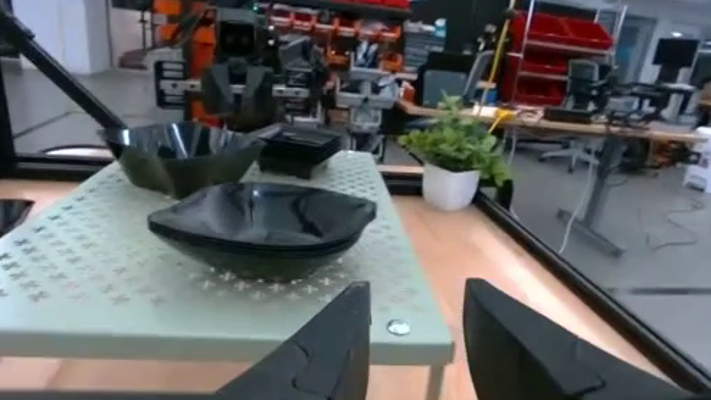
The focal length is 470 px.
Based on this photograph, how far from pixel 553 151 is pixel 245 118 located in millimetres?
4721

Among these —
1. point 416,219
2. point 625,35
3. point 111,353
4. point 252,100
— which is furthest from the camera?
point 625,35

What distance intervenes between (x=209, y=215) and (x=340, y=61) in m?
2.232

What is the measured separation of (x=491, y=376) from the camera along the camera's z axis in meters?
0.083

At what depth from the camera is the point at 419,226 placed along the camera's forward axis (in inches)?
26.93

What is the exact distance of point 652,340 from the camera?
428 mm

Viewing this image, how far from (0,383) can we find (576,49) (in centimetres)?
464.8

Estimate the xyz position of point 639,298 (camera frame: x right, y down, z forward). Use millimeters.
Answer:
(1483, 514, 2344)

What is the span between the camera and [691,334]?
2.064 m

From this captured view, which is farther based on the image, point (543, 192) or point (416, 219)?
point (543, 192)

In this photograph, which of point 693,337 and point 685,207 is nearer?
point 693,337

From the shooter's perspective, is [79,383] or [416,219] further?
[416,219]

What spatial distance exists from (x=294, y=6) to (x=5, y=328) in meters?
2.356

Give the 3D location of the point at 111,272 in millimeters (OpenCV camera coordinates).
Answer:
(-112, 34, 215)

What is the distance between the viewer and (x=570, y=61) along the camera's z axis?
13.654 feet

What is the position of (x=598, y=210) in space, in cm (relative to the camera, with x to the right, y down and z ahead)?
(160.7, 7.3, 301.5)

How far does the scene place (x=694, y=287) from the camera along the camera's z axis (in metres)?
2.492

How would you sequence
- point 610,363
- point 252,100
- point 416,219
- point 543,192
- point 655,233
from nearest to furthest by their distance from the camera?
point 610,363, point 252,100, point 416,219, point 655,233, point 543,192

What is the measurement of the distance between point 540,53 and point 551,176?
110.8 centimetres

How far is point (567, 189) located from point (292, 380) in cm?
430.0

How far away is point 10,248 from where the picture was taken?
0.227m

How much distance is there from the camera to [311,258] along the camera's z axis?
0.658 ft

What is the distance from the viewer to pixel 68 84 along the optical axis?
2.216 feet
